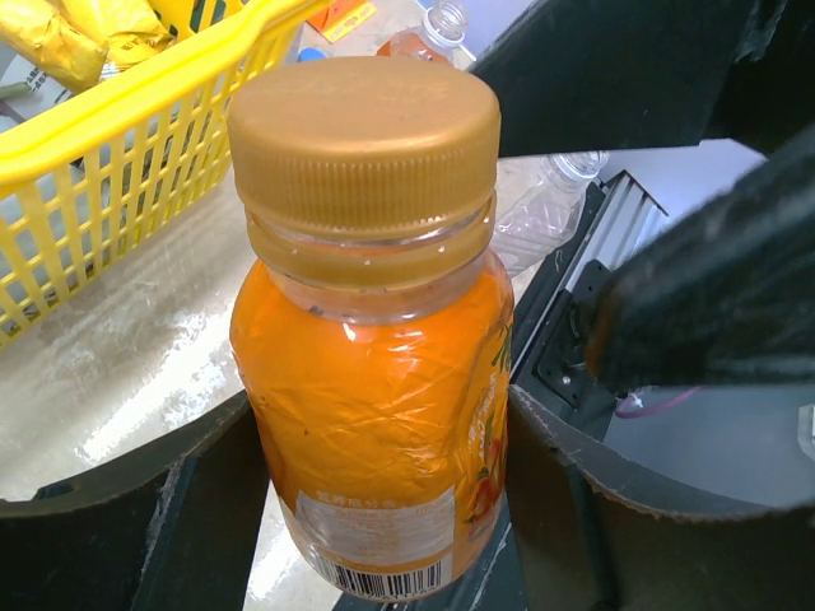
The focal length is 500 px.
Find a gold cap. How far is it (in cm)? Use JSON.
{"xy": [369, 153], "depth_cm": 5.7}
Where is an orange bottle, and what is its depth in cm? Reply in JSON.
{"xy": [431, 41], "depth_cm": 33.6}
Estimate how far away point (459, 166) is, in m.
0.062
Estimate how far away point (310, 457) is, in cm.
8.5
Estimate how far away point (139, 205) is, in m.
0.330
